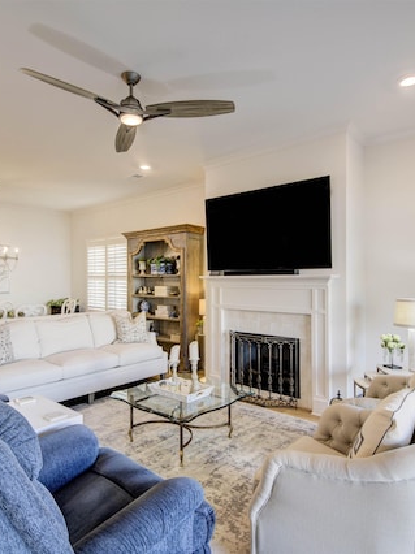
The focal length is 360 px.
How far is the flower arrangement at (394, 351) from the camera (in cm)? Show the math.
Edge pixels: (392, 333), (392, 369)
Physical size ~ 32.9 cm
Size in the image = 369 - 333 = 36 px
Distance = focal length * physical size / size in the image = 360 * 32.9 / 36 = 329.0 cm
